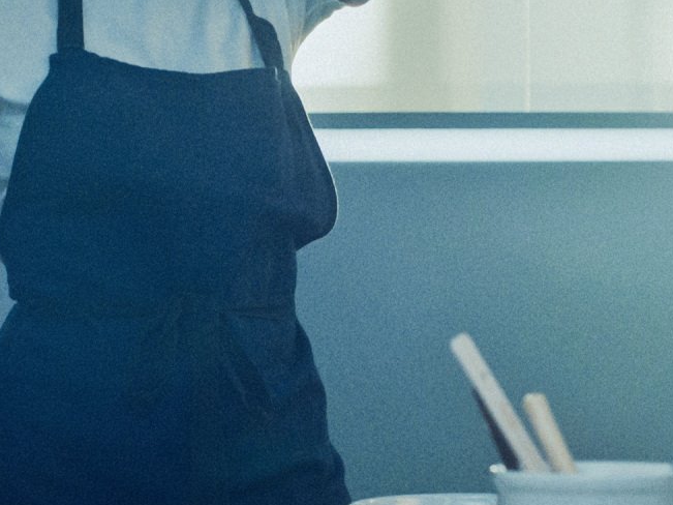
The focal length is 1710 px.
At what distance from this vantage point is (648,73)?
242cm

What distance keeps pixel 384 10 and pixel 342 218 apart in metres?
0.31

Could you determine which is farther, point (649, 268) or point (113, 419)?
point (649, 268)

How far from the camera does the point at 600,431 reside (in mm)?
2390

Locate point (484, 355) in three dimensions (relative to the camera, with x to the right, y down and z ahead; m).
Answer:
(0.20, 0.14, 2.40)

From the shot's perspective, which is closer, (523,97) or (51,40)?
(51,40)

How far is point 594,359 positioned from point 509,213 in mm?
232

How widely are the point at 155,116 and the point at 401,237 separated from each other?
31.5 inches

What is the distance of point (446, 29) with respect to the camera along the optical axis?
2.40m

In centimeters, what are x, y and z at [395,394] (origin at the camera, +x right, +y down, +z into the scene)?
(8, 19, 236)

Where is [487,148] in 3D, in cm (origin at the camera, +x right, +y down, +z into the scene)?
(20, -14, 229)

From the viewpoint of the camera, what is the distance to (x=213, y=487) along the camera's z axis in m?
1.61

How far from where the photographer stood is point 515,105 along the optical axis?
7.89 feet

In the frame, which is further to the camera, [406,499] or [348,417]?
[348,417]

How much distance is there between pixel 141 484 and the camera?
1613 millimetres

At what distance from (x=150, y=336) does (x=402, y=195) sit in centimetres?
79

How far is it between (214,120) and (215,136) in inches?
0.6

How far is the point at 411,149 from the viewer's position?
2.29 m

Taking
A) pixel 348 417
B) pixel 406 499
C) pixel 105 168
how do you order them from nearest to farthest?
pixel 406 499
pixel 105 168
pixel 348 417

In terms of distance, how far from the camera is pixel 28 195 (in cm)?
159

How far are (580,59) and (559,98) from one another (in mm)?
61

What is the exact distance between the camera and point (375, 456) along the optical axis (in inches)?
93.0

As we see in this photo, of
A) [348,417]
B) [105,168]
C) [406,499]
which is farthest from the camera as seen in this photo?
[348,417]
